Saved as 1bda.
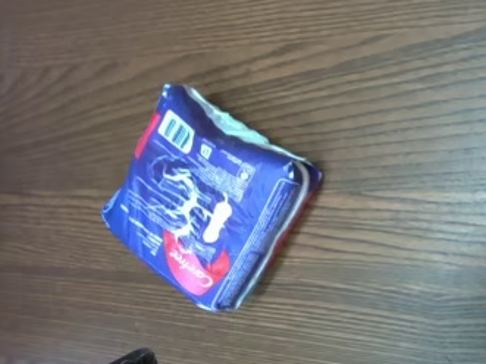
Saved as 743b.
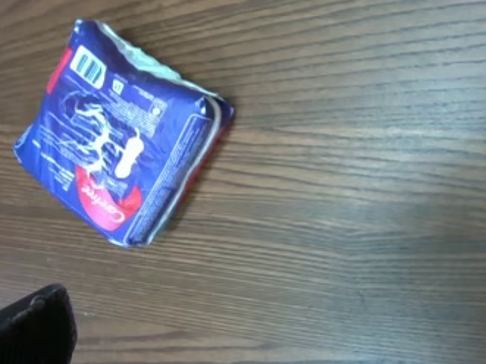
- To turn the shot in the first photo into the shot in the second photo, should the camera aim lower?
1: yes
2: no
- 1: yes
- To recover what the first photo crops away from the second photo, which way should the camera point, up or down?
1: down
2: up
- 1: down
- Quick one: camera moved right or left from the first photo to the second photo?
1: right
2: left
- 1: right
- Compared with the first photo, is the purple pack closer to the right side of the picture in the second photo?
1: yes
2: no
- 2: no
